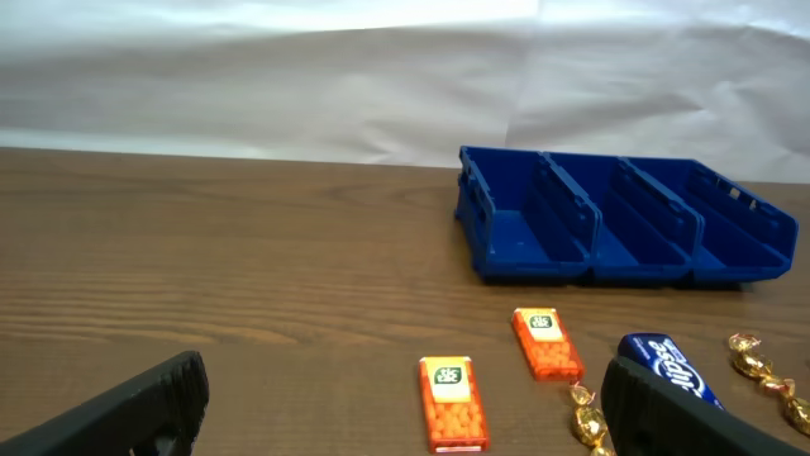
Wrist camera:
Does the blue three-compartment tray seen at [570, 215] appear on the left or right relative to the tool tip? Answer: Right.
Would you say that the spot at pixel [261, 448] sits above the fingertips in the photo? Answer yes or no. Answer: No.
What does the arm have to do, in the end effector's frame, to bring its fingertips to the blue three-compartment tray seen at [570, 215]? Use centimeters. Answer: Right by 15.2 centimeters / down by 9.4 centimeters / forward by 30.6 centimeters.
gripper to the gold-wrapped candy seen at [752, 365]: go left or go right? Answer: Right.
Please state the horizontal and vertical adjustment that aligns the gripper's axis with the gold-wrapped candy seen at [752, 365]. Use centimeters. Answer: Right by 26.8 centimeters / down by 16.4 centimeters.
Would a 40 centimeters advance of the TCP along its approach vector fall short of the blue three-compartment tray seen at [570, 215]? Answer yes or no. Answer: No.
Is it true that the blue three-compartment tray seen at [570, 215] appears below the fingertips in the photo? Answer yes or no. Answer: No.
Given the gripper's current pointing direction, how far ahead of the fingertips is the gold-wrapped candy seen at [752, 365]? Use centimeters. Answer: 18.5 centimeters.
